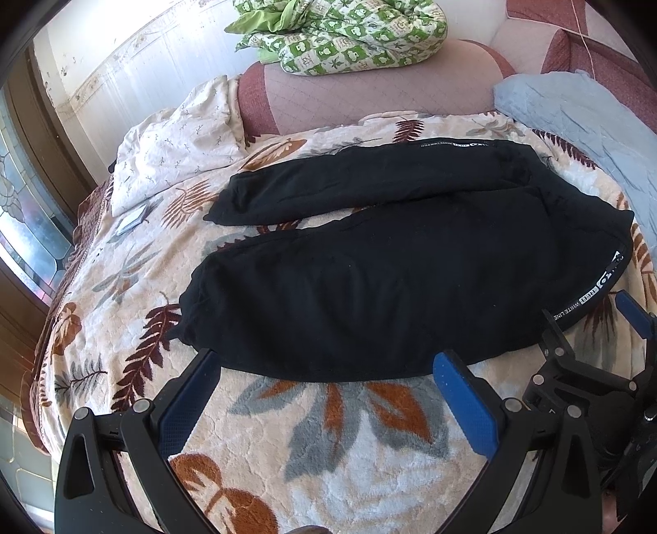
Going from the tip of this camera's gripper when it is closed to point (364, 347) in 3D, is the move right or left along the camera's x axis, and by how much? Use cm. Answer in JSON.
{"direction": "right", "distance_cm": 2.7}

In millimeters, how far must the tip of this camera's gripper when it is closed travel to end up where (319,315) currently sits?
73

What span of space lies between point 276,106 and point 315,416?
61.6cm

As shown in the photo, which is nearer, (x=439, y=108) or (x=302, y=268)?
(x=302, y=268)

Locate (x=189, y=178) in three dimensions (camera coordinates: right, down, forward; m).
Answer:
(-0.306, -0.217, 0.469)

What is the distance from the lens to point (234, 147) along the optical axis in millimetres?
464

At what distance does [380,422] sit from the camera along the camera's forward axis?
0.480 feet

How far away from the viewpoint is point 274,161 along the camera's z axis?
435 mm

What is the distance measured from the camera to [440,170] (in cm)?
29.2

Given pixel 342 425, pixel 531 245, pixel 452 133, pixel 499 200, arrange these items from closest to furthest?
pixel 342 425
pixel 531 245
pixel 499 200
pixel 452 133

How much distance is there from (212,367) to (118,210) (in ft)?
2.118

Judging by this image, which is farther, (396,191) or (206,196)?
(206,196)

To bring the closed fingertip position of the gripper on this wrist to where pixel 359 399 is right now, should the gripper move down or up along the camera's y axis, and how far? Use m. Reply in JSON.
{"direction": "down", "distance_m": 0.051}

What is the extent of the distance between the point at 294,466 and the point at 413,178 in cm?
30.9

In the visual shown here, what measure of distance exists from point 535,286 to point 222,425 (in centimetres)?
28.8

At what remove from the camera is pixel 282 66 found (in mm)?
423

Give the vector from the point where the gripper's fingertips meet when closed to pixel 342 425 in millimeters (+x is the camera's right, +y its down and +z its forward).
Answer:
(11, 66, 20)

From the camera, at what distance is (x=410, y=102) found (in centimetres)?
47.8

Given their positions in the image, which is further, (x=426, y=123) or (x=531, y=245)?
(x=426, y=123)

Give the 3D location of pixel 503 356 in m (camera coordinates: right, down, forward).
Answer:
(0.132, 0.060, 0.149)

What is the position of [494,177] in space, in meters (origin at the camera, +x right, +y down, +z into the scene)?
(0.212, -0.125, 0.252)

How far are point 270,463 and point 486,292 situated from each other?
212 millimetres

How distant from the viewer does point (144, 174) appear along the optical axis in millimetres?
444

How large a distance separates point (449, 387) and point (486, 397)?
24mm

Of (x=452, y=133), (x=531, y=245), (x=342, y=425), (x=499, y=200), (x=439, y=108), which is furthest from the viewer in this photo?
(x=439, y=108)

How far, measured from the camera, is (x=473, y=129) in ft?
1.293

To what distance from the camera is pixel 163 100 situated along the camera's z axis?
0.637 metres
